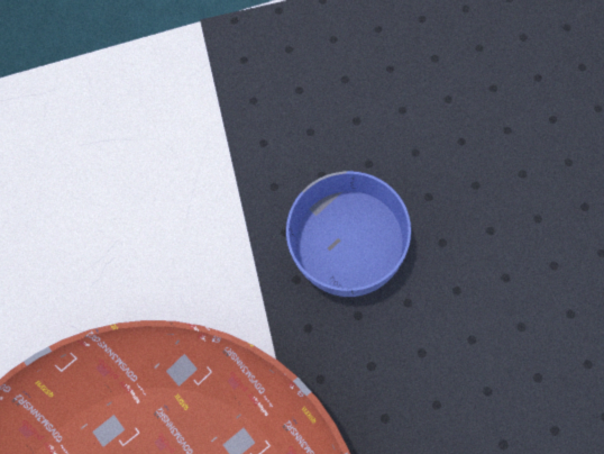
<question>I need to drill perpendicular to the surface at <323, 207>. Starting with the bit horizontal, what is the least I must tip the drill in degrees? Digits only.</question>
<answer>89</answer>
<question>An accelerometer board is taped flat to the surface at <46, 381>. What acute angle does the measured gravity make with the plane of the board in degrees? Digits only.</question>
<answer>55</answer>
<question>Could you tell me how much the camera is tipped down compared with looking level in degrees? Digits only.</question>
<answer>72</answer>
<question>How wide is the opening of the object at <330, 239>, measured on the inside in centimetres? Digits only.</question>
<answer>6.7</answer>
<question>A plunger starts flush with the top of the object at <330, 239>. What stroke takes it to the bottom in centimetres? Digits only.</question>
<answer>2.5</answer>
